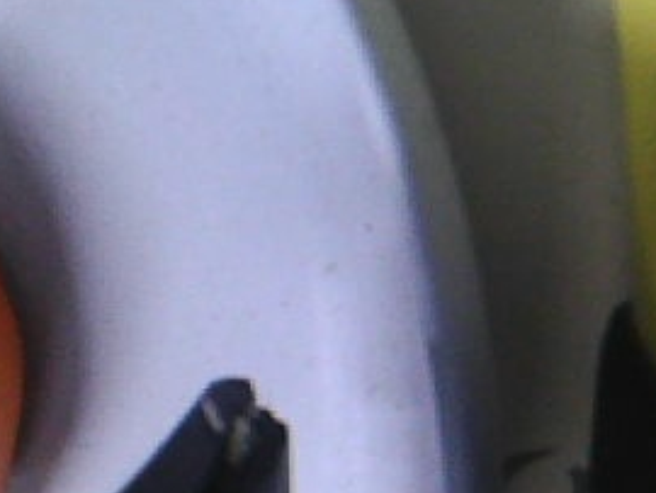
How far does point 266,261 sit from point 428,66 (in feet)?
0.116

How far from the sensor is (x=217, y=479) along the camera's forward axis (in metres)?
0.095

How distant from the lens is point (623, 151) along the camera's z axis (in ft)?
0.393

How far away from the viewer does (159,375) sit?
169mm

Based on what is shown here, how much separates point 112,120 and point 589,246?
0.234 ft

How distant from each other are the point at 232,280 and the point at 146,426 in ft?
0.093

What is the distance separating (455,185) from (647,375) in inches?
1.32

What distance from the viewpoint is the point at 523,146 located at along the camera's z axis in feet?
0.419

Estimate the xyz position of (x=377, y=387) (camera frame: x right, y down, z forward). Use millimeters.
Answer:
(6, 17, 144)

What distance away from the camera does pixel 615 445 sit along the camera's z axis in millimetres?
103

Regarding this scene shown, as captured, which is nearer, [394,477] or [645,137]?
[645,137]

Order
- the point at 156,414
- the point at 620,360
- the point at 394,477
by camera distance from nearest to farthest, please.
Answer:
the point at 620,360
the point at 394,477
the point at 156,414

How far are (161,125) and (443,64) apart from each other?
4.5cm

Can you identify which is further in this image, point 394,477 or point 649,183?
point 394,477

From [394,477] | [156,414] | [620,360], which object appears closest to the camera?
[620,360]

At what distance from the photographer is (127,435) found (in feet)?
0.576

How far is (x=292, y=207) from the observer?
14.8 cm

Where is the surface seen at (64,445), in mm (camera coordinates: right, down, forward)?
(-39, 29, 185)

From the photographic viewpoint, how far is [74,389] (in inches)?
7.10

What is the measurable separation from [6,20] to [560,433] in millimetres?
98

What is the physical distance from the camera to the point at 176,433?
0.341ft

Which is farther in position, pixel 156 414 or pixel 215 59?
pixel 156 414

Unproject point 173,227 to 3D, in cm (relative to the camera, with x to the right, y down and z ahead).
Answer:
(-2.1, -0.3, 16.2)
